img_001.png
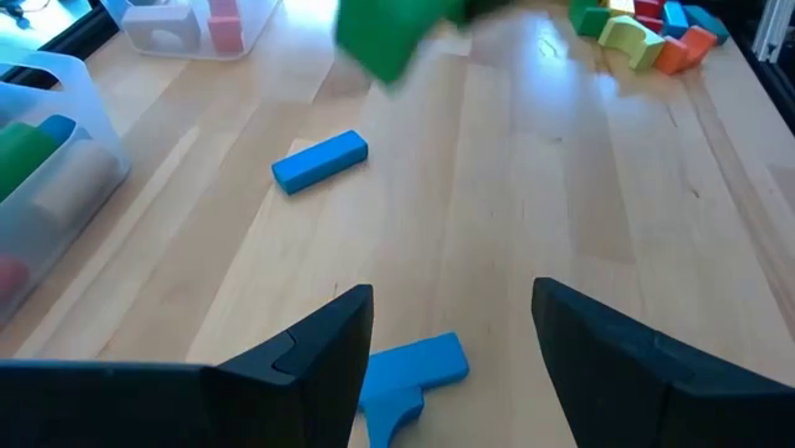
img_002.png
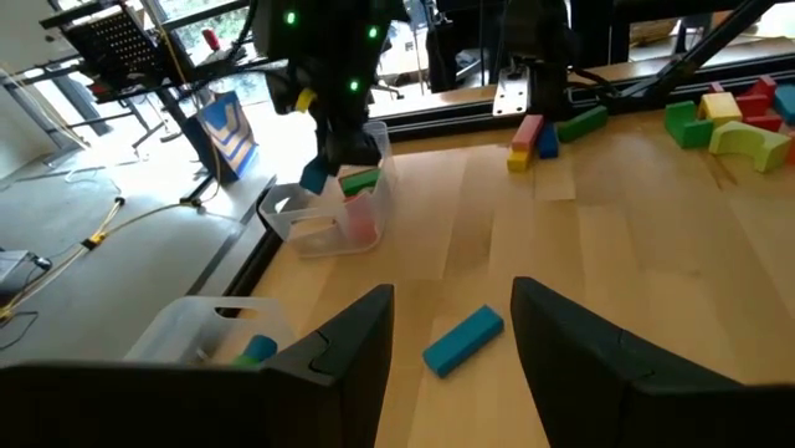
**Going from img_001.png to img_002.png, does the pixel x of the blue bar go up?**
yes

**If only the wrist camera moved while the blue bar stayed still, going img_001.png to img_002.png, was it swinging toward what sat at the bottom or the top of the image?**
the top

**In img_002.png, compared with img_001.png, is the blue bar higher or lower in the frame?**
lower

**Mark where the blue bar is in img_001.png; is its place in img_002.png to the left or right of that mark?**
right

